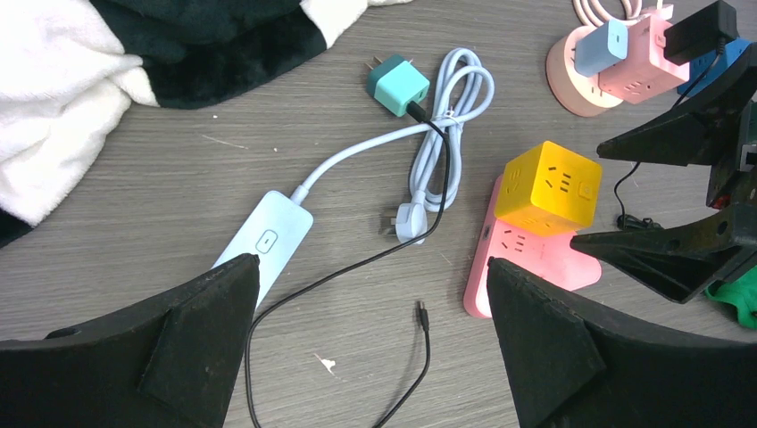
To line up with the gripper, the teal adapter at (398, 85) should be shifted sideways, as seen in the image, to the left.
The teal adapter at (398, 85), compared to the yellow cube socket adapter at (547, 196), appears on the left side in the image.
